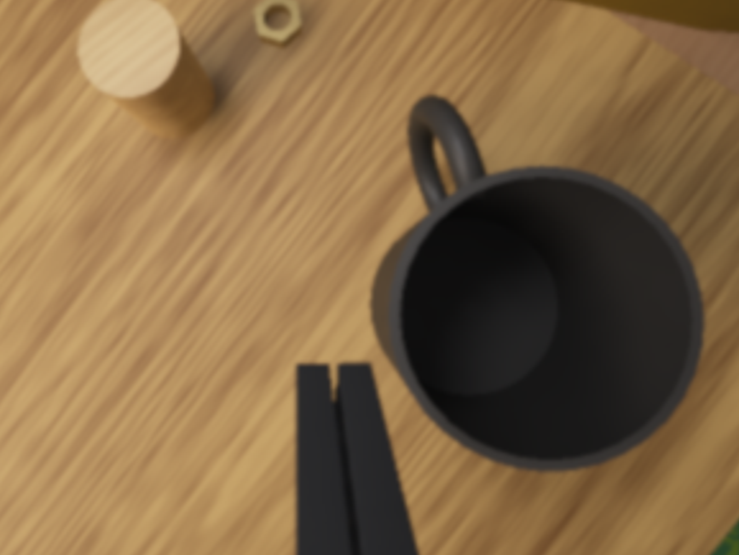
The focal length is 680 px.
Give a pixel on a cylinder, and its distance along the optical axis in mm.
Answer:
(147, 65), 230 mm

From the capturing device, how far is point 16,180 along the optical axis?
0.962 feet

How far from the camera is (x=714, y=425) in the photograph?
12.09 inches

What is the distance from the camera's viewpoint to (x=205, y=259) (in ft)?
0.975

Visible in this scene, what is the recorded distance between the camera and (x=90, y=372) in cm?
29.4

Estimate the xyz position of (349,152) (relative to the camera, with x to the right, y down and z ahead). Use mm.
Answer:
(-11, -56, 301)

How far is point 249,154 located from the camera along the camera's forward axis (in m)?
0.299

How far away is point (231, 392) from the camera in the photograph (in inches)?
11.69

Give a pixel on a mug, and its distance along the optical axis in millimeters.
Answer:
[535, 305], 300 millimeters

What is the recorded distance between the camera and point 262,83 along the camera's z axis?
30.0cm

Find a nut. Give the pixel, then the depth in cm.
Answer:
[269,11], 29.5 cm

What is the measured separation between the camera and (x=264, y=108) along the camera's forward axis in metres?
0.299
